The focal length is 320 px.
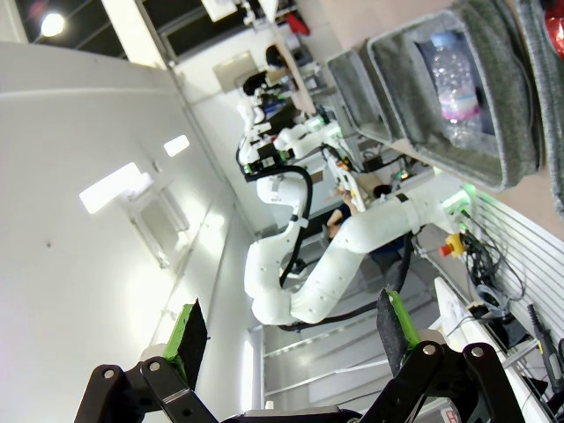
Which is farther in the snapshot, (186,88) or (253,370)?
(186,88)

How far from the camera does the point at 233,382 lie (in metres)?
2.863

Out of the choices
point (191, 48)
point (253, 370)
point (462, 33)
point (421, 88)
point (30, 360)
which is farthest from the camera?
point (191, 48)

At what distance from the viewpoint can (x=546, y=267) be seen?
0.519 metres

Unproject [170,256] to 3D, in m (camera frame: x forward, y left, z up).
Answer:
(2.896, 1.007, -0.325)

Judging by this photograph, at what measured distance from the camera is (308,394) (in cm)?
294.4

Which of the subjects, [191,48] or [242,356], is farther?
[191,48]

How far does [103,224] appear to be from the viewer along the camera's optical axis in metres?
2.167

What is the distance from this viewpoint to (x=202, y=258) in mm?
3567

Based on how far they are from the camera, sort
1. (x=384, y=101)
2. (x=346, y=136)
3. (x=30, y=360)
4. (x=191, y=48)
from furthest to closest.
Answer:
(x=191, y=48), (x=346, y=136), (x=30, y=360), (x=384, y=101)

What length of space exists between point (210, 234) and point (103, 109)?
2034mm

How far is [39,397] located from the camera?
3.450 feet

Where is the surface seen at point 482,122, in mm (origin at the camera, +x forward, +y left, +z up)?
(397, -304, 146)

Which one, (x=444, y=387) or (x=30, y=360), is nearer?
(x=444, y=387)

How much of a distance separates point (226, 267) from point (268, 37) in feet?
13.316

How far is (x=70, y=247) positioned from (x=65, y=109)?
1.229 metres

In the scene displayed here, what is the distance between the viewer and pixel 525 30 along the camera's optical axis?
167mm

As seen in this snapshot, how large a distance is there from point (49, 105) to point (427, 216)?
261.6 centimetres

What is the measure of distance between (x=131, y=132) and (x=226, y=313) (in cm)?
227.1

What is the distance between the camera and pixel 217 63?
526.5 centimetres

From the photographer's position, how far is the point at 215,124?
563.5 centimetres

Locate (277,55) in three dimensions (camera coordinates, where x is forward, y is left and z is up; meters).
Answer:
(2.281, 0.009, 1.282)

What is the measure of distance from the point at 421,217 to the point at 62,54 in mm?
3191
